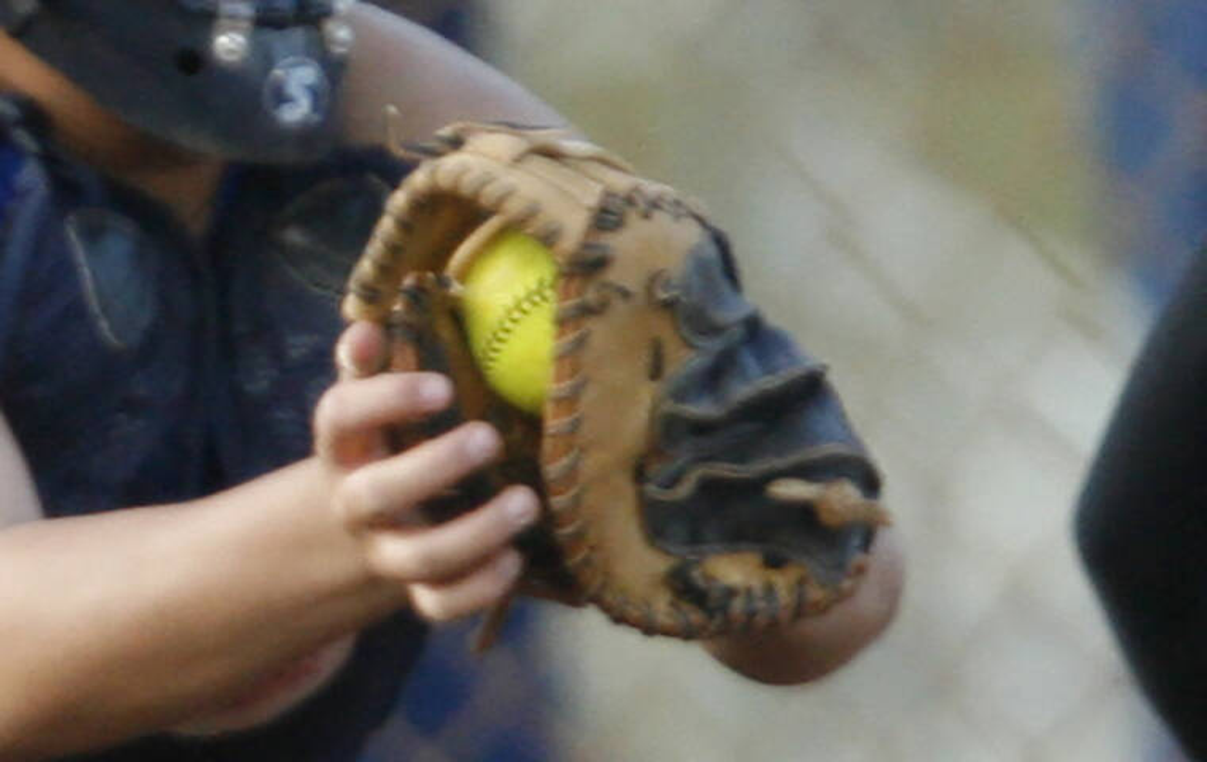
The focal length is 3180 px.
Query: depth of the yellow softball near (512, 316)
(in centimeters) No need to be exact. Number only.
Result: 164
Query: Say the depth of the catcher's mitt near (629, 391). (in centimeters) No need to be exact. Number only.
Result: 166
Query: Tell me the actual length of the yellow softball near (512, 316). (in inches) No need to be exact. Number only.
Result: 4
